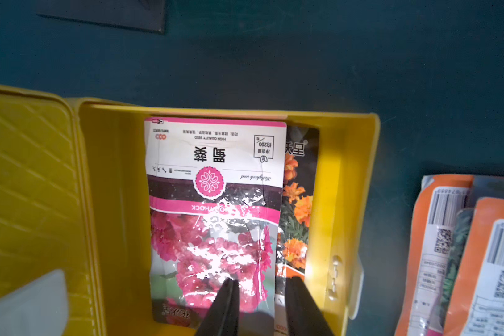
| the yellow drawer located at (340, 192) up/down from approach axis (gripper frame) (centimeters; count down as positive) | -1.4 |
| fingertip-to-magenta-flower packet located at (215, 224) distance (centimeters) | 7.4 |
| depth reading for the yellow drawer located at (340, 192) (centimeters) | 14.6 |
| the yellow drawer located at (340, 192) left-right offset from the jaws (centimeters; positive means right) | +5.3 |
